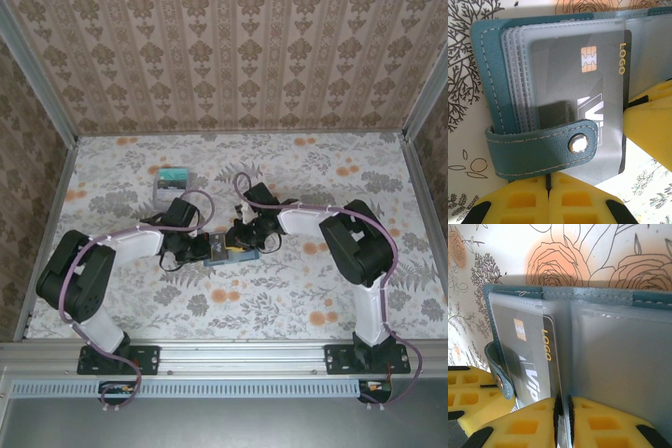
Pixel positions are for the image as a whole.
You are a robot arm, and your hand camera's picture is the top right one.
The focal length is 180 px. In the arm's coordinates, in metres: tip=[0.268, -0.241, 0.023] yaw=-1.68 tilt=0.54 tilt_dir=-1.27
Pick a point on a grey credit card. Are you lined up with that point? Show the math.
Grey credit card: pixel (580, 94)
Where the gripper would land: (539, 171)
Error right in the picture ≈ 0.016 m
Error up in the picture ≈ 0.043 m
Picture right, in the arm's axes = (cos(yaw), sin(yaw)) = (cos(-1.68), sin(-1.68)) = (-0.109, -0.994)
Picture up, in the arm's axes = (-sin(yaw), cos(yaw)) = (0.994, -0.109)
Move = error right * picture right + error up * picture up = 0.016 * (-0.109, -0.994) + 0.043 * (0.994, -0.109) = (0.041, -0.021) m
Goal = tip + move = (0.268, -0.241) + (0.041, -0.021) = (0.309, -0.262) m
Distance to move = sqrt(0.041^2 + (-0.021)^2) = 0.046 m
Lined up (within 0.02 m)? 0.046 >= 0.02, so no
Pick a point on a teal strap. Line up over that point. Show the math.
Teal strap: pixel (533, 151)
Where the gripper would land: (539, 171)
Error right in the picture ≈ -0.012 m
Error up in the picture ≈ 0.023 m
Picture right, in the arm's axes = (cos(yaw), sin(yaw)) = (cos(-1.68), sin(-1.68)) = (-0.109, -0.994)
Picture up, in the arm's axes = (-sin(yaw), cos(yaw)) = (0.994, -0.109)
Move = error right * picture right + error up * picture up = -0.012 * (-0.109, -0.994) + 0.023 * (0.994, -0.109) = (0.024, 0.009) m
Goal = tip + move = (0.268, -0.241) + (0.024, 0.009) = (0.292, -0.232) m
Distance to move = sqrt(0.024^2 + 0.009^2) = 0.026 m
Lined up to begin with (within 0.02 m)? 0.026 >= 0.02, so no
